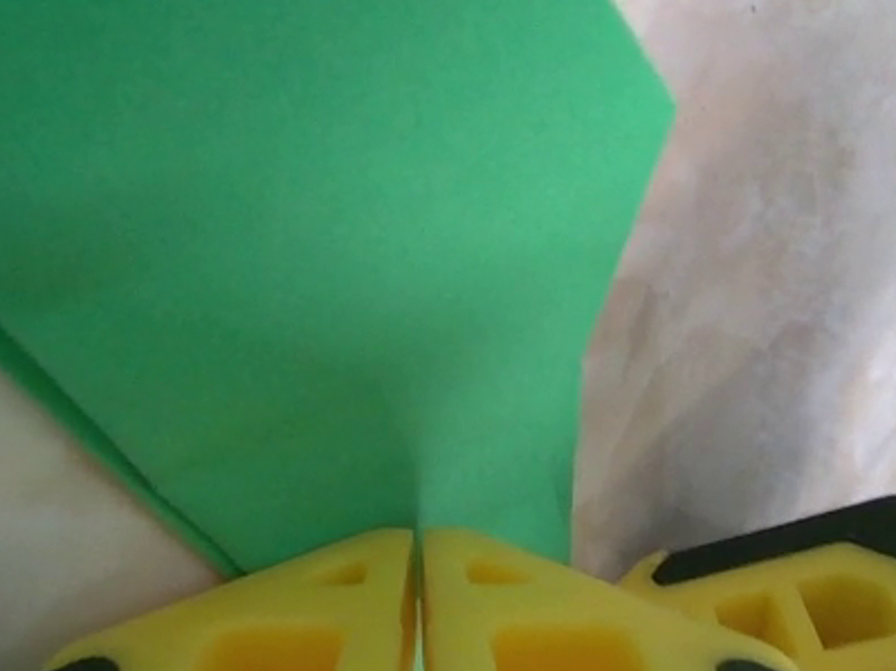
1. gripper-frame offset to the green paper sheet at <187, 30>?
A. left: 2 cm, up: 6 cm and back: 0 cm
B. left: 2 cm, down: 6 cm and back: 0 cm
A.
